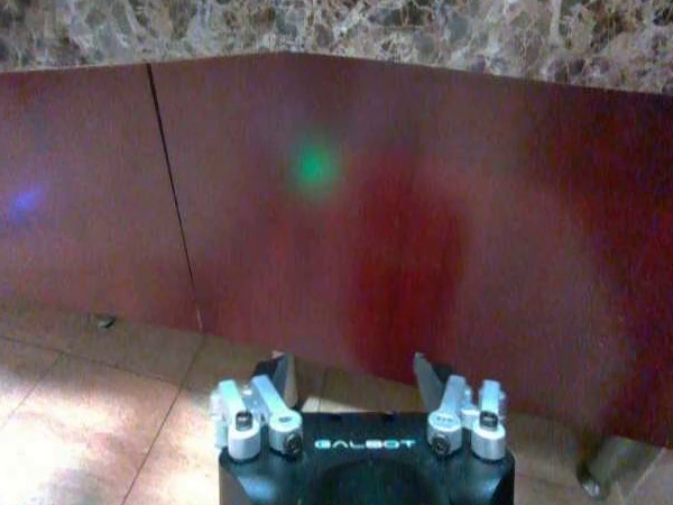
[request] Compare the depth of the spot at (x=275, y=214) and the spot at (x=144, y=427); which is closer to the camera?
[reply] The spot at (x=275, y=214)
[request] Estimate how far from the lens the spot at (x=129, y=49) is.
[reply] 318 mm
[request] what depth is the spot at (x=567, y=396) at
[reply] 552 mm
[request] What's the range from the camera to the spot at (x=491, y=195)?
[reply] 437 mm
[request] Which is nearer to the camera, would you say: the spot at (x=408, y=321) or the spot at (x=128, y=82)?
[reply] The spot at (x=128, y=82)
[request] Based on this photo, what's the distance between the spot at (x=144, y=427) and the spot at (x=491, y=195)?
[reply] 760 mm
